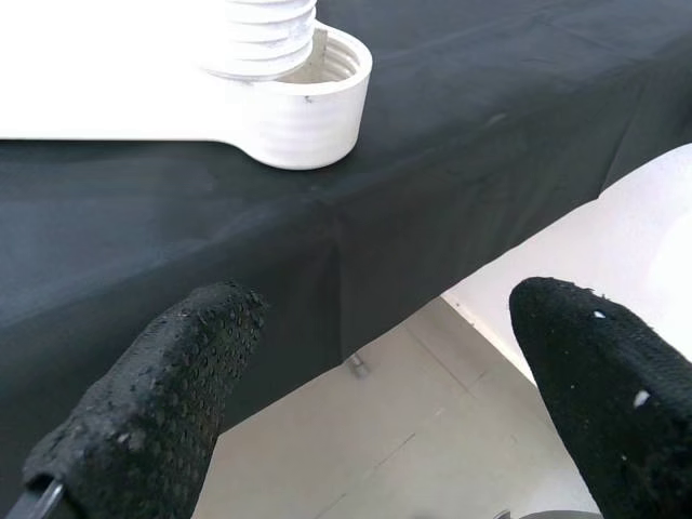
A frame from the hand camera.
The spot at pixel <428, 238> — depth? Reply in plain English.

It's 26.0 centimetres away.

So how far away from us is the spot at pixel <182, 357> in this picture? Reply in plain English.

It's 6.7 centimetres away.

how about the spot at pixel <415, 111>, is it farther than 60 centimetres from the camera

no

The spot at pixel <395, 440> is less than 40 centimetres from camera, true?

no

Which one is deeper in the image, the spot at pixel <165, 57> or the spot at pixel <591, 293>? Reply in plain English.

The spot at pixel <165, 57> lies farther out.

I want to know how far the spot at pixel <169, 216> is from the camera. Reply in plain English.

Roughly 18.1 centimetres from the viewpoint.

